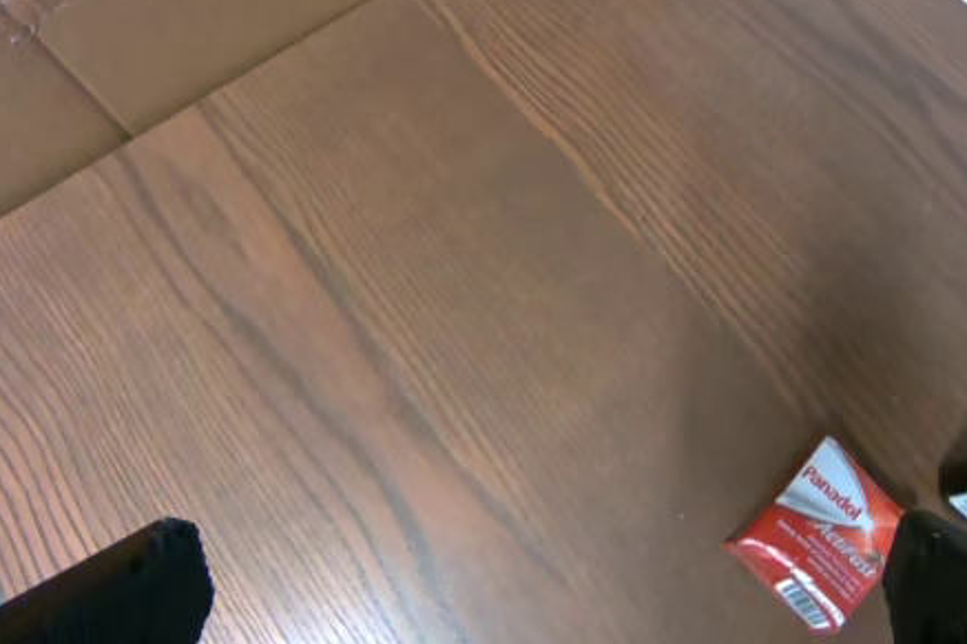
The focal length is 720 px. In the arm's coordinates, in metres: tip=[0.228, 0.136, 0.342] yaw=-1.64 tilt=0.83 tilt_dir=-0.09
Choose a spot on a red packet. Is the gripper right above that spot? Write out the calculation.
Red packet: at (817, 543)
Spot straight below the gripper: (509, 575)
Error right in the image ≈ 0.171 m
Error up in the image ≈ 0.018 m
Image right, in the arm's axes = (cos(yaw), sin(yaw)) = (cos(-1.64), sin(-1.64)) = (-0.069, -0.998)
Image up, in the arm's axes = (-sin(yaw), cos(yaw)) = (0.998, -0.069)
Move = error right * image right + error up * image up = 0.171 * (-0.069, -0.998) + 0.018 * (0.998, -0.069) = (0.006, -0.172) m
Goal = tip + move = (0.228, 0.136) + (0.006, -0.172) = (0.234, -0.036) m
Distance to move = sqrt(0.006^2 + (-0.172)^2) = 0.172 m
Lined up (within 0.02 m)? 0.172 >= 0.02, so no
